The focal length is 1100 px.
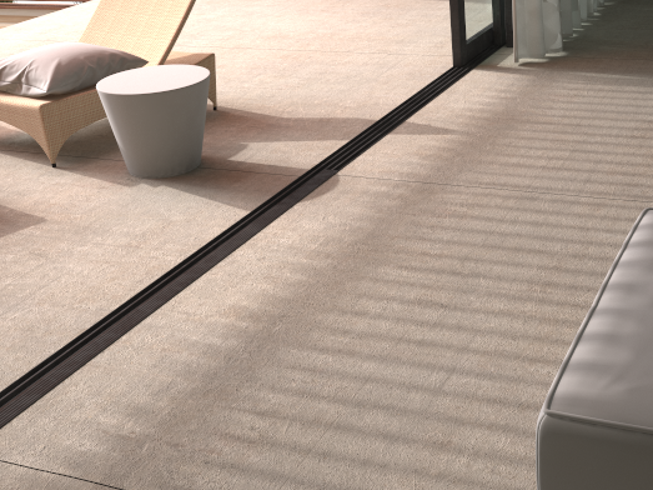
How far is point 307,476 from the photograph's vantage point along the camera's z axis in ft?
8.67

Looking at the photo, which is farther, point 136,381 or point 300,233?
point 300,233

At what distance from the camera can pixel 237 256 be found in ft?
12.6

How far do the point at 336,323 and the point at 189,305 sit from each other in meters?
0.50

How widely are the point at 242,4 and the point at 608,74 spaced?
354 cm

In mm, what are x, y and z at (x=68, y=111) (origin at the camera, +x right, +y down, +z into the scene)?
(-1140, -590, 4938)

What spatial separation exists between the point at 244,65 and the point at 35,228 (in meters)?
2.40

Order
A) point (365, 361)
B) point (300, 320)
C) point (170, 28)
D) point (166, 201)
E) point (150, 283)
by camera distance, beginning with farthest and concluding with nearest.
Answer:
point (170, 28) > point (166, 201) > point (150, 283) > point (300, 320) > point (365, 361)

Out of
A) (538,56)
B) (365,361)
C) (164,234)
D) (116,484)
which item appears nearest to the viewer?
(116,484)

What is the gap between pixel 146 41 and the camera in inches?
213

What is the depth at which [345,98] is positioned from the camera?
5.60 metres

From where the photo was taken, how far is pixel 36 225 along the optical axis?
4331mm

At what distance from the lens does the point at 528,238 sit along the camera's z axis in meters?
3.74

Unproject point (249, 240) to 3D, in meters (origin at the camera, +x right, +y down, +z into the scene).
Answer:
(-0.27, -0.02, 3.95)

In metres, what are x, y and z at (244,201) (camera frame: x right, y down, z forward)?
(-0.32, -0.17, 4.36)

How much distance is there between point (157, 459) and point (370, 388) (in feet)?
1.85

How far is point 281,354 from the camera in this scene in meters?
3.18

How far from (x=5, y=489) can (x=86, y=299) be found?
1.03 metres

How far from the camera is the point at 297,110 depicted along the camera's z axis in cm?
546

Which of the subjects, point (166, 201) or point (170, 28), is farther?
point (170, 28)

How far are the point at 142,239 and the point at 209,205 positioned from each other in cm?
35

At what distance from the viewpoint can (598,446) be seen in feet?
6.75
